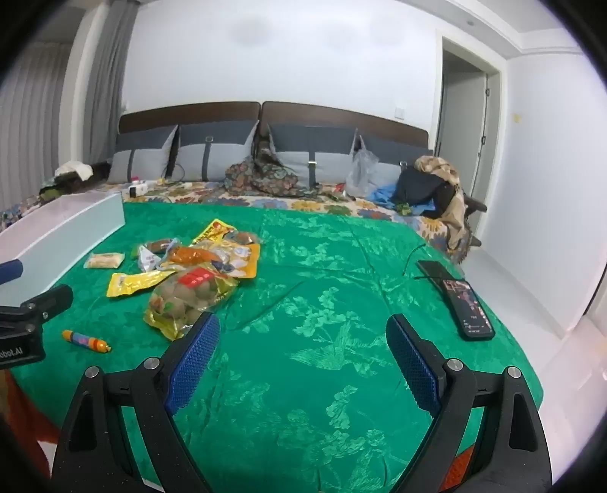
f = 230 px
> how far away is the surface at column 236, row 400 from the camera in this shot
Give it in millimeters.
I'd estimate 190 mm.
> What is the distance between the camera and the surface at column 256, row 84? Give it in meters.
1.329 m.
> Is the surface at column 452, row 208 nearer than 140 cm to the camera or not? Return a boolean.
true
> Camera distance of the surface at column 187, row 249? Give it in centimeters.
Somewhere near 36.9 cm.
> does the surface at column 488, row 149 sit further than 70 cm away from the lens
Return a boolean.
true
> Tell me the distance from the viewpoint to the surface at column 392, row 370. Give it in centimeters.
That's 23.9 cm.
